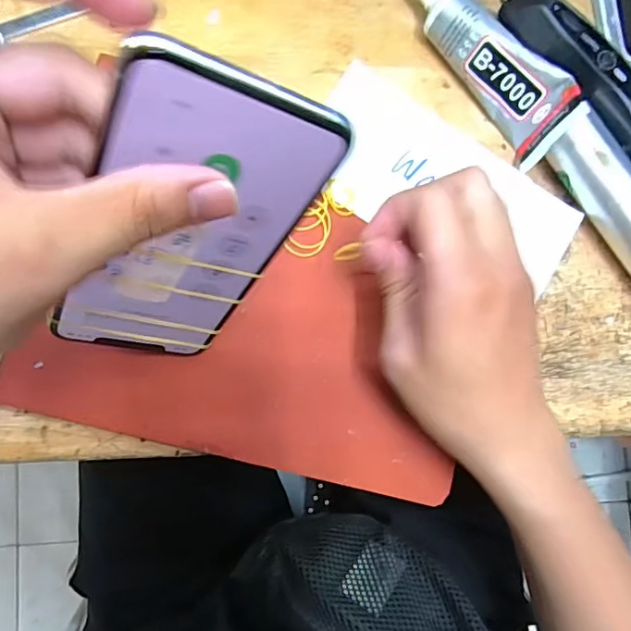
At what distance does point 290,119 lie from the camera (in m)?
0.173

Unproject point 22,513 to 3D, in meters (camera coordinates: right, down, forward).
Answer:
(-0.535, 0.364, 0.912)

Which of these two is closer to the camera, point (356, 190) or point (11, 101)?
point (11, 101)

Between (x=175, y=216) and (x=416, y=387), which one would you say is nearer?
(x=175, y=216)

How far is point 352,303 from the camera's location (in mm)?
302

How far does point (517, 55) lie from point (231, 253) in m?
0.221

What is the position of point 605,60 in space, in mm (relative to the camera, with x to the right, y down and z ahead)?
(168, -145, 328)

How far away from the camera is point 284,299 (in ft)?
0.959

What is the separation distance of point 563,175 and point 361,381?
180 millimetres

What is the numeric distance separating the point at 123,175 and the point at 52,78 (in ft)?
0.120

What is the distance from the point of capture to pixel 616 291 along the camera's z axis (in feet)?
1.121

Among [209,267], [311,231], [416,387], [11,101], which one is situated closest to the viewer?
[11,101]

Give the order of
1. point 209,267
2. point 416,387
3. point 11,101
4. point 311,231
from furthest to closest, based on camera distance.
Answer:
point 311,231
point 416,387
point 209,267
point 11,101

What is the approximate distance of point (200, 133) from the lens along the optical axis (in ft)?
0.560

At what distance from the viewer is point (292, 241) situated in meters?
0.302

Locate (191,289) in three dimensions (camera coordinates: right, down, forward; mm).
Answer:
(-54, -10, 231)

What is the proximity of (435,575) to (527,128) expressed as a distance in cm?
29.3

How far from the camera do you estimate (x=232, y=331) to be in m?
0.280

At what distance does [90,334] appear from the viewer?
0.818ft

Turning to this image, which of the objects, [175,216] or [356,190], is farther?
[356,190]

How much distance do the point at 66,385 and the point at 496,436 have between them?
0.708 ft

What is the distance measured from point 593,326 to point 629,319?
2.6cm

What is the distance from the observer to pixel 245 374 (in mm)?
279
